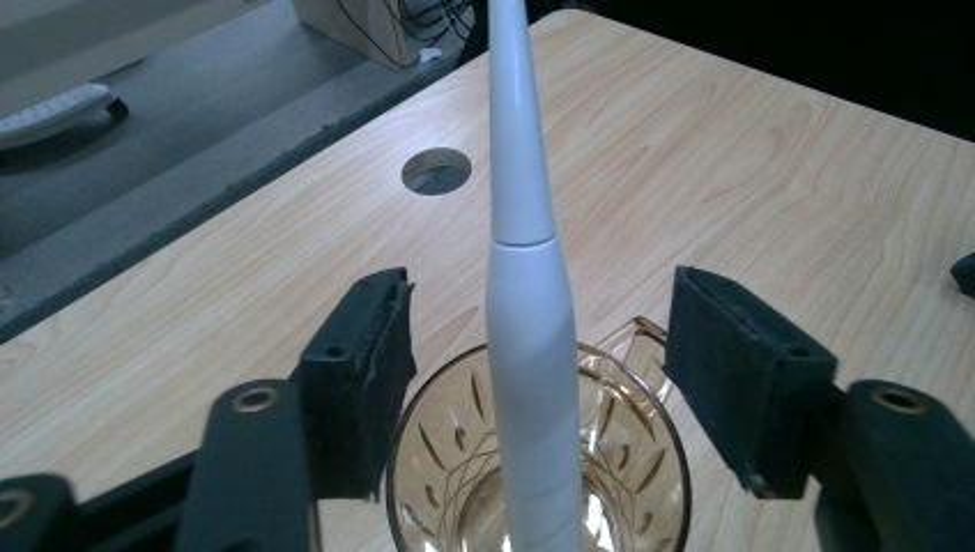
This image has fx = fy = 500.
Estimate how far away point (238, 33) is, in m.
1.773
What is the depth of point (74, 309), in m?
0.299
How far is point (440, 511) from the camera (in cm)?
17.3
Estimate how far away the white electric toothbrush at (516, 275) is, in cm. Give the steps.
Real size ≈ 1.9 cm
Edge pixels: (487, 277), (567, 274)
Apparent size = sqrt((567 - 487)^2 + (277 - 274)^2) = 80 px
Distance from the camera = focal length * real size / apparent size = 500 * 1.9 / 80 = 11.9 cm
